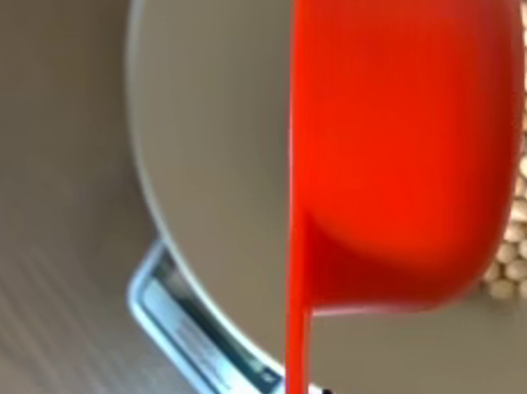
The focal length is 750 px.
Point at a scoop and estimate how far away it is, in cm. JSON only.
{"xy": [410, 51], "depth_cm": 9.2}
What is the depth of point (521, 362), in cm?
17.6
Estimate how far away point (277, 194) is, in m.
0.22
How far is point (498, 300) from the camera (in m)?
0.20
